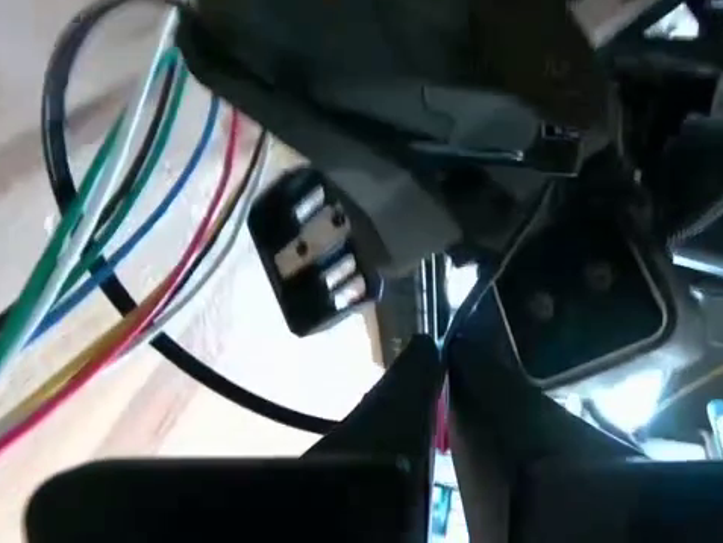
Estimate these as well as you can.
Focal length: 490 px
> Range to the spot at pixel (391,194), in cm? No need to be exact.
Depth: 12 centimetres.
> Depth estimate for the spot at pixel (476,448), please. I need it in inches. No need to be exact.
About 3 inches.
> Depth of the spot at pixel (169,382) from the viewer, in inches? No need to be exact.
8 inches, roughly.
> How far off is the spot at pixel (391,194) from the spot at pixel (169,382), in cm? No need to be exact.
They're about 12 centimetres apart.
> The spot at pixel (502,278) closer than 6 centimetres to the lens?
No
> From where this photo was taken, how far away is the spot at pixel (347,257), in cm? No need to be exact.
Around 17 centimetres.
